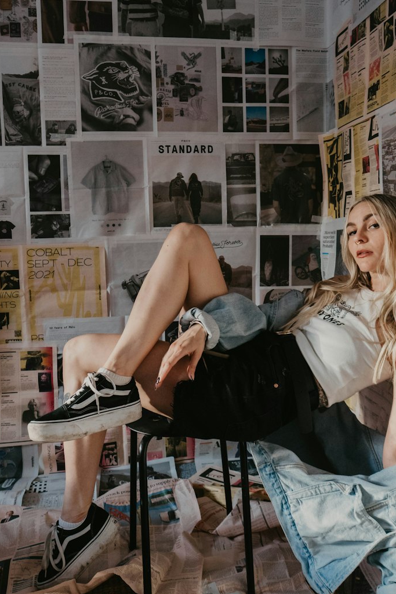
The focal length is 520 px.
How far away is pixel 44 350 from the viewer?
180 centimetres

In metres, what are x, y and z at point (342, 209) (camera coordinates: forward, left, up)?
(1.66, -0.47, 0.28)

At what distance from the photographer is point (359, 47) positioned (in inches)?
57.9

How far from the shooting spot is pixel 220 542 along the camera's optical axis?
1434 mm

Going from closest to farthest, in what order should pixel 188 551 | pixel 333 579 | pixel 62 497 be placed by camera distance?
pixel 333 579, pixel 188 551, pixel 62 497

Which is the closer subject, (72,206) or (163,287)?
(163,287)

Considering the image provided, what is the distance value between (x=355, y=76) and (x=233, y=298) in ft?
2.60

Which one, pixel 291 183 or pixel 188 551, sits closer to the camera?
pixel 188 551

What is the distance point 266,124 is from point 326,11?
440 mm

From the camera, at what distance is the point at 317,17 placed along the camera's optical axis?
5.63ft

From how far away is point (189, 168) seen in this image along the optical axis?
175 cm

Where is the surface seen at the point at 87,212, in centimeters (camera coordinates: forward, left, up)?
(174, 36, 28)

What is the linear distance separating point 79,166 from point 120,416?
91 cm

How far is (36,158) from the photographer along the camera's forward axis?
171 centimetres

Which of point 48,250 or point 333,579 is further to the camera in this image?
point 48,250

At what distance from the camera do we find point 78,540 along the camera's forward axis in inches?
51.6

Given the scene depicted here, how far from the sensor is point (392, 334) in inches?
45.9

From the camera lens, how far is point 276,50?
5.64ft

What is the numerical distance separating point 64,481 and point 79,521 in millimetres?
480

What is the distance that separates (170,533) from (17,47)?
1.53 m

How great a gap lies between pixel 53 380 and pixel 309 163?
45.2 inches

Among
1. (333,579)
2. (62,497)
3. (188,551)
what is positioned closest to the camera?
(333,579)

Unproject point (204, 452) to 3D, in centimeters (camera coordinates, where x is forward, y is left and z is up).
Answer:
(189, -2, -54)
